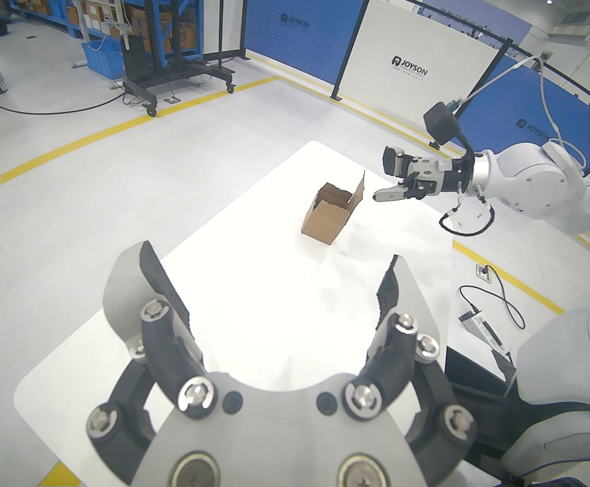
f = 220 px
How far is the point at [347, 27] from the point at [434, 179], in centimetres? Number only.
313.1
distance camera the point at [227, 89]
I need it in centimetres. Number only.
230.3
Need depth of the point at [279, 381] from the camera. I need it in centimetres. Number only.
35.4
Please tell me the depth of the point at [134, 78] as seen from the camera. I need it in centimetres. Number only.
171.2
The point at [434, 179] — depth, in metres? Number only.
0.358
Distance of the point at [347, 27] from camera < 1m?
No.
